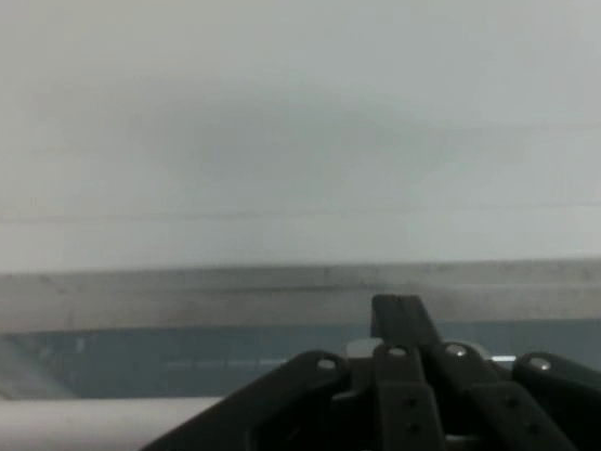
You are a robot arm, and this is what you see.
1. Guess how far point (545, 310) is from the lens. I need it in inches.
9.3
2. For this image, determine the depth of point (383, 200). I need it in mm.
232
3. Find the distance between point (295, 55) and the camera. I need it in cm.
26.6
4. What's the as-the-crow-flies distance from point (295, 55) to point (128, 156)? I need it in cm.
7.9
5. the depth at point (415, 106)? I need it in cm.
25.0
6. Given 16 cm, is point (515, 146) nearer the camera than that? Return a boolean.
False
